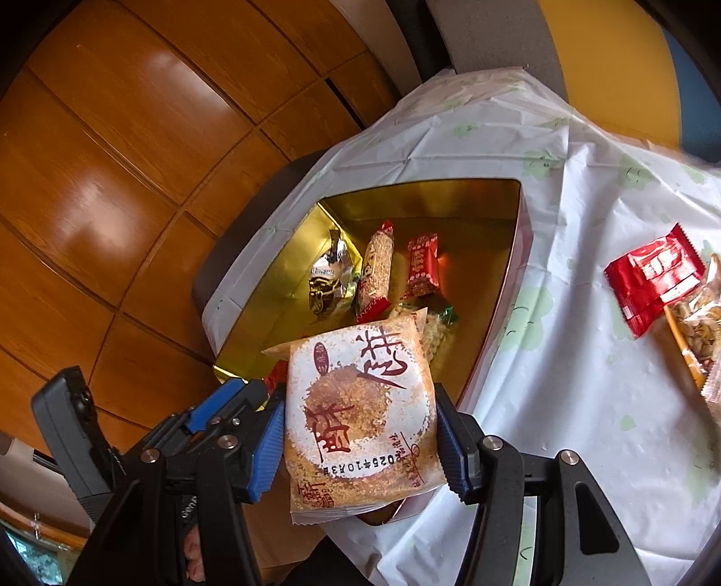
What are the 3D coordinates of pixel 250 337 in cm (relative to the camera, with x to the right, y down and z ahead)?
(-13.6, 2.9, 33.1)

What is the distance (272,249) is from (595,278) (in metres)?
0.484

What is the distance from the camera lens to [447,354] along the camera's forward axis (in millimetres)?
206

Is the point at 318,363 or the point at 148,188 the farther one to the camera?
the point at 148,188

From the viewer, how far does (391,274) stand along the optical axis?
0.278 metres

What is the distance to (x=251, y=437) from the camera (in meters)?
0.081

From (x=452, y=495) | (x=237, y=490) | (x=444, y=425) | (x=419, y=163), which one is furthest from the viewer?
(x=419, y=163)

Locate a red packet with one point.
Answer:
(654,275)

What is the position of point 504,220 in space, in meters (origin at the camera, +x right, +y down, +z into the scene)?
(0.140, -0.090, 0.227)

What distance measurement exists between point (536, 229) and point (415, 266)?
12.3 cm

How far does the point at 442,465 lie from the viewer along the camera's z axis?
0.284ft

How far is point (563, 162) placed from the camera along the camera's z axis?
0.213m

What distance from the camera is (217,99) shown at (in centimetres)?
61.4

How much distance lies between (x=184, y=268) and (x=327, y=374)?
0.859 meters

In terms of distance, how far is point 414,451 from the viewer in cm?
9.4

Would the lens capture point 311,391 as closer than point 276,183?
Yes

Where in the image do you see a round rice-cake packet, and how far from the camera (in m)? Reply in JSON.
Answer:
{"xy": [361, 406], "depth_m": 0.103}

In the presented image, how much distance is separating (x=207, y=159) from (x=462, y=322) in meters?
0.892

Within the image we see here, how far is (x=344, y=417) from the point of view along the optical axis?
10.1 cm
